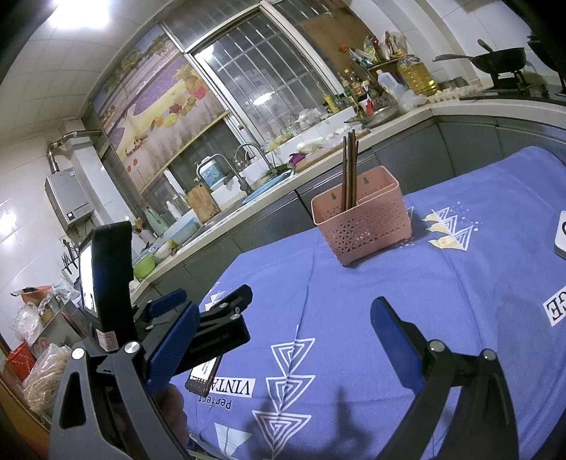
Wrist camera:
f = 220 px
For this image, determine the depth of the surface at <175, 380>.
Around 0.396 m

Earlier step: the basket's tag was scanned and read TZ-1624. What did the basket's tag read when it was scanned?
The tag read TZ-1624.

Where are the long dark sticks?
They are standing upright in the pink basket.

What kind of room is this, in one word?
Kitchen

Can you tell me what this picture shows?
A black gripper reaches over a table with a blue-purple patterned cloth and a pink basket holding dark sticks, with a counter, sink and windows behind.

